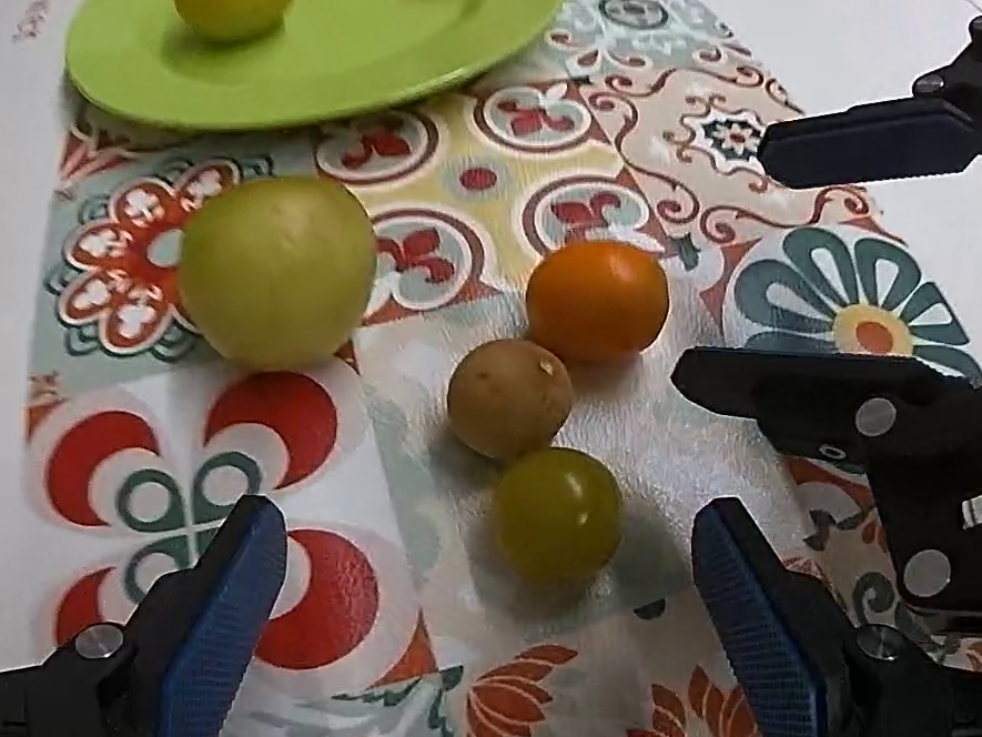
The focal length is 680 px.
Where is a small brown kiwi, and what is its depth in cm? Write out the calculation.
Position in the image: (510, 394)
Endpoints: (481, 453), (535, 345)
Size in pixels = √((535 - 481)² + (453 - 345)²) = 121 px
True size ≈ 2.7 cm
Distance from the camera = focal length · true size / size in pixels = 680 · 2.7 / 121 = 15.2 cm
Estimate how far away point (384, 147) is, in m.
0.22
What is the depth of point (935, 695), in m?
0.06
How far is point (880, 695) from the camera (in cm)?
6.5
